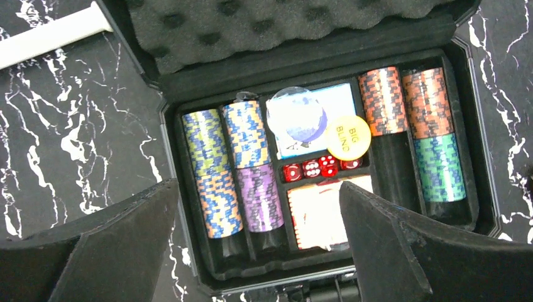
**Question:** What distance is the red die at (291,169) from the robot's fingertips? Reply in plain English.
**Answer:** Close to 15.3 cm.

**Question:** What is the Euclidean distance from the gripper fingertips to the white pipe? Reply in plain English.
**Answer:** 30.9 cm from the fingertips.

